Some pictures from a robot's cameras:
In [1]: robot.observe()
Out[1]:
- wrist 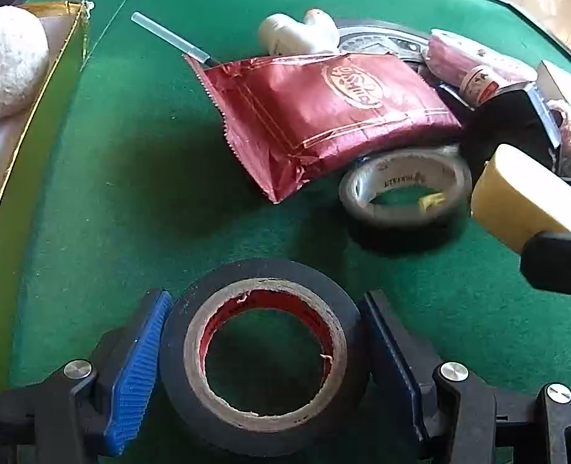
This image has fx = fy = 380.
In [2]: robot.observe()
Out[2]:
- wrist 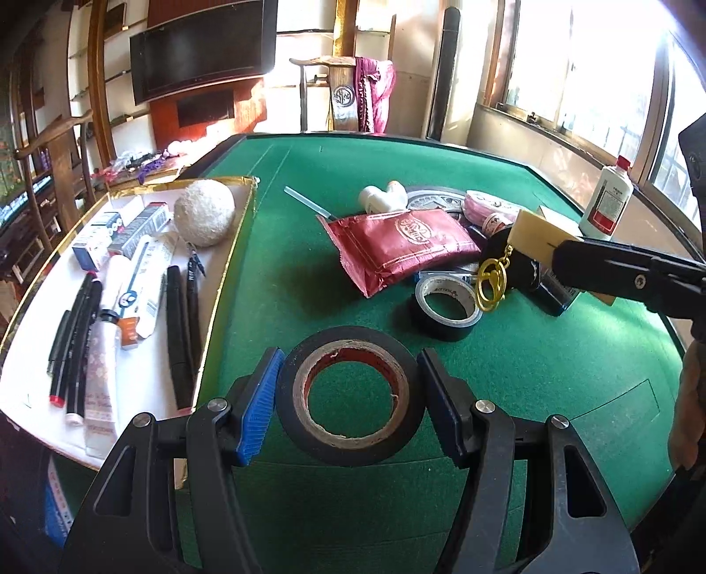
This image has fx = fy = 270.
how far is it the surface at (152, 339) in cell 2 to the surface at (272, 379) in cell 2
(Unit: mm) ~137 mm
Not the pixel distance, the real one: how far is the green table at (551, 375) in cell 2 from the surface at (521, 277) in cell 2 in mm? ~98 mm
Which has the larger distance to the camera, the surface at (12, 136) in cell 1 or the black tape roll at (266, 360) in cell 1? The surface at (12, 136) in cell 1
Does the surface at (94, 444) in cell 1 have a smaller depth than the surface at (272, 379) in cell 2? Yes
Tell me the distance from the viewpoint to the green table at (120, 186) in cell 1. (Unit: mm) ~168 mm
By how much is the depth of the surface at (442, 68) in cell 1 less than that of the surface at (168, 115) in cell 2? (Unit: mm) 1302 mm
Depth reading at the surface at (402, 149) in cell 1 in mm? ~176 mm
